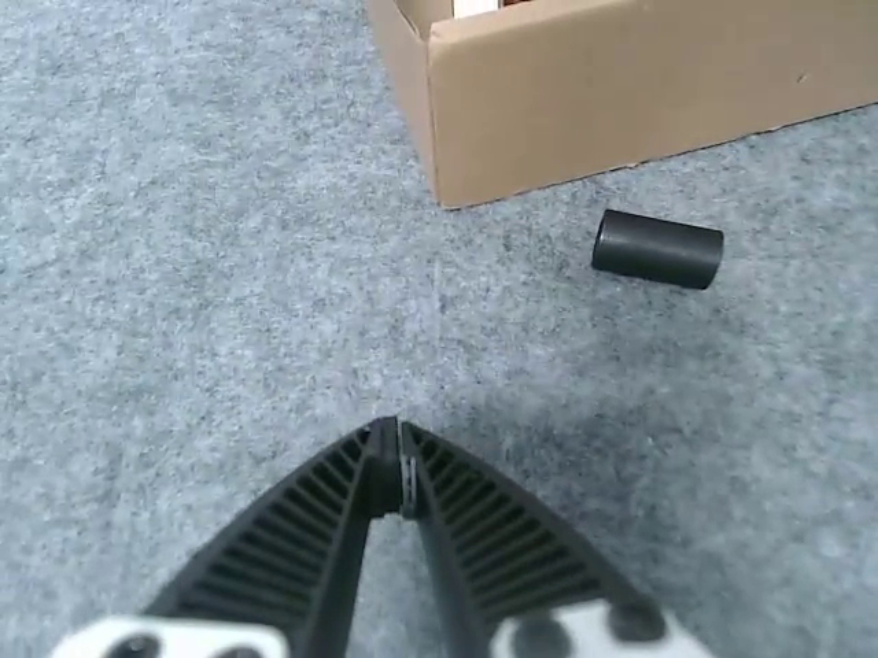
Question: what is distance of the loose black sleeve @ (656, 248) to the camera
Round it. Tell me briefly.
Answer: From where the picture was taken, the loose black sleeve @ (656, 248) is about 18 cm away.

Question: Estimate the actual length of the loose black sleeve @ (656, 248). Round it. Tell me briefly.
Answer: The estimate for the length of the loose black sleeve @ (656, 248) is 4 cm.

